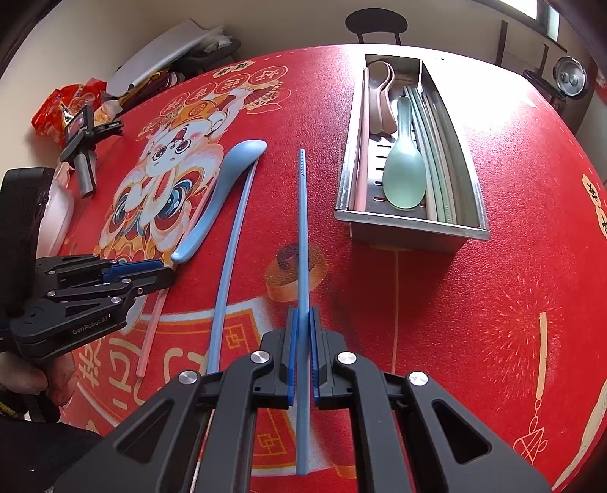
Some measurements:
Which one is more distant from the lens: the metal tray located at (409, 223) or the green spoon located at (404, 175)? -> the green spoon
distance from camera to the spot at (462, 311)? Use cm. -> 13.0 cm
Tell me how far into the scene the spot at (343, 117) sits, measured from the camera. Use cm. -> 23.0 cm
If I drew a straight line from the metal tray located at (409, 223) to the green spoon located at (404, 175), how long would it be? Use cm. -> 6.7 cm
Which is nearest the camera out of the spot at (398, 125) and the spot at (345, 265)? -> the spot at (345, 265)
Can you tell how far the spot at (169, 259) is from the camera? Use cm. -> 20.0 cm
How far from the camera would you say the spot at (342, 330) is? Use cm. -> 14.5 cm
I want to know how far the spot at (353, 275) is from the camera. Use cm. -> 15.8 cm
